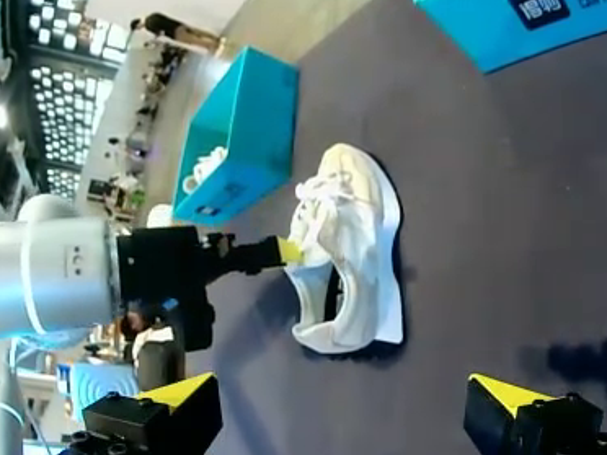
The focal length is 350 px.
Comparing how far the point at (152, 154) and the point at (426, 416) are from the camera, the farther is the point at (152, 154).
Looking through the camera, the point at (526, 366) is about 249 millimetres away.
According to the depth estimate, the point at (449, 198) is 365 millimetres from the camera.
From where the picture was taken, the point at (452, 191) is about 364 millimetres away.
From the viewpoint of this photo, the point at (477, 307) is 309 millimetres away.
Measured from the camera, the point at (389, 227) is 411 millimetres away.
